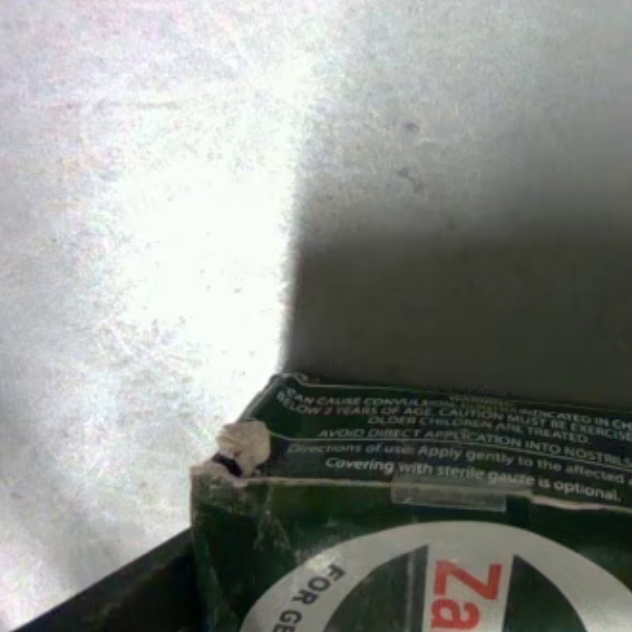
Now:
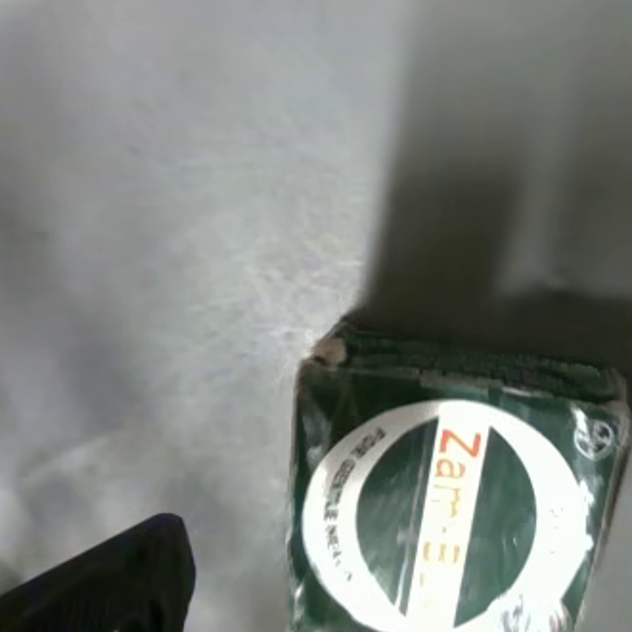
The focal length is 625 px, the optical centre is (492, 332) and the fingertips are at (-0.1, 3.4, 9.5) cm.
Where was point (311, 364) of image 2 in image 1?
[210, 475]
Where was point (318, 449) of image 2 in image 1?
[230, 604]
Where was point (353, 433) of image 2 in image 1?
[291, 575]
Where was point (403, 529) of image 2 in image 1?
out of view
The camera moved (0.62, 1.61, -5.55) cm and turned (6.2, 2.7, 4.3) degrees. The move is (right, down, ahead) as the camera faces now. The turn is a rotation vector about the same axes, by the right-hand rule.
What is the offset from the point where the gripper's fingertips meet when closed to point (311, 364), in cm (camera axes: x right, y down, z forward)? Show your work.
Same point in image 1: (210, 475)
Lens distortion: small
Corrected for the turn = (210, 475) rotated by (-6.2, -2.7, -4.3) degrees = (178, 576)
Disparity in y = 576 - 364 = 212 px
Pixels from centre = 576 - 332 = 244 px
Depth = (focal length * move down - pixels from centre * move ahead) / disparity = (625 * 1.61 - 244 * (-5.55)) / 212 = (1006.25 - (-1354.2)) / 212 = 2360.45 / 212 = 11.1 cm
Right of the camera = (x - centre x) * depth / focal length = (311 - 492) * 11.1 / 625 = -3.2 cm
Down from the camera = (y - centre y) * depth / focal length = (364 - 332) * 11.1 / 625 = 0.6 cm
Offset = (right, down, depth) - fingertips = (-3.2, 0.6, 11.1) - (-0.1, 3.4, 9.5) = (-3.1, -2.8, 1.6) cm
Between the fingers? no
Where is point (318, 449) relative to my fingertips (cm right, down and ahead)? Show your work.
Same point in image 1: (230, 604)
Lens distortion: small
Corrected for the turn = (230, 604) rotated by (-6.2, -2.7, -4.3) degrees = (204, 718)
Disparity in y = 718 - 449 = 269 px
Pixels from centre = 718 - 332 = 386 px
Depth = (focal length * move down - pixels from centre * move ahead) / disparity = (625 * 1.61 - 386 * (-5.55)) / 269 = (1006.25 - (-2142.3)) / 269 = 3148.55 / 269 = 11.7 cm
Right of the camera = (x - centre x) * depth / focal length = (318 - 492) * 11.7 / 625 = -3.3 cm
Down from the camera = (y - centre y) * depth / focal length = (449 - 332) * 11.7 / 625 = 2.2 cm
Offset = (right, down, depth) - fingertips = (-3.3, 2.2, 11.7) - (-0.1, 3.4, 9.5) = (-3.2, -1.2, 2.2) cm
Between the fingers? no
